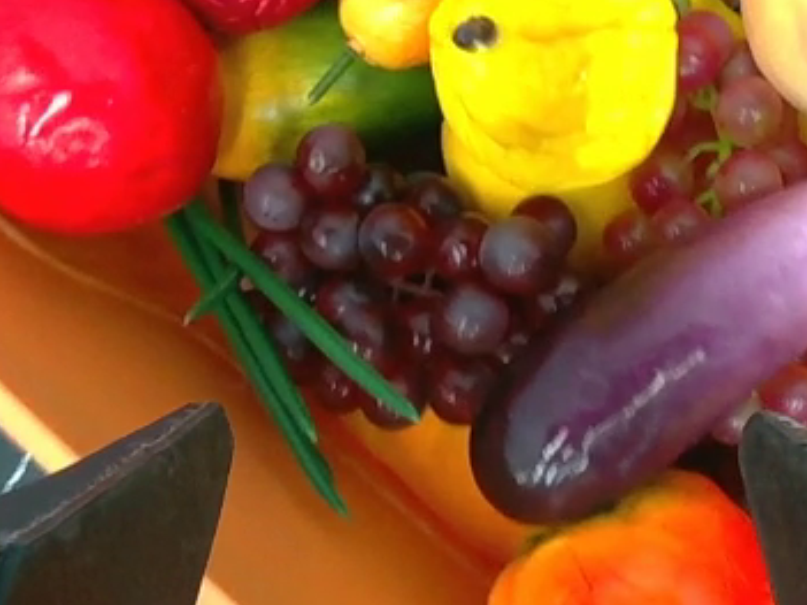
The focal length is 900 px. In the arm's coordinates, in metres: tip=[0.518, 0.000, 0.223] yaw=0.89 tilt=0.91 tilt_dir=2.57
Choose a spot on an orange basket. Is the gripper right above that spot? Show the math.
Orange basket: at (70, 318)
Going straight down, the gripper lands at: (528, 403)
Offset right in the picture ≈ -0.134 m
Offset up in the picture ≈ 0.020 m
Picture right, in the arm's axes = (cos(yaw), sin(yaw)) = (cos(0.89), sin(0.89)) = (0.629, 0.777)
Picture up, in the arm's axes = (-sin(yaw), cos(yaw)) = (-0.777, 0.629)
Move = offset right × picture right + offset up × picture up = -0.134 × (0.629, 0.777) + 0.020 × (-0.777, 0.629) = (-0.100, -0.092) m
New position = tip + move = (0.518, 0.000) + (-0.100, -0.092) = (0.418, -0.092) m
Length of the move = √((-0.100)² + (-0.092)²) = 0.136 m
Lined up (within 0.02 m)? 0.136 ≥ 0.02, so no
